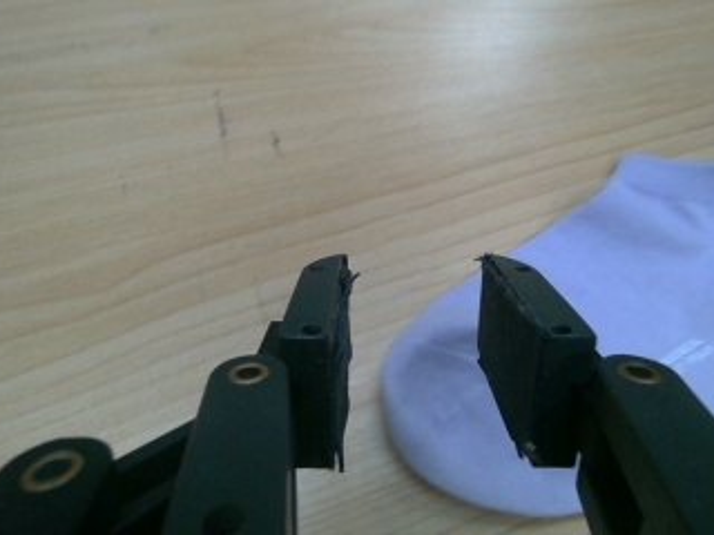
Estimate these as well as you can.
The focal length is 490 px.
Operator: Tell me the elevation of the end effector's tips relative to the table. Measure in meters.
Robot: 0.053 meters
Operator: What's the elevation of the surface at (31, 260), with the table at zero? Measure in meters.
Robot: 0.000 meters
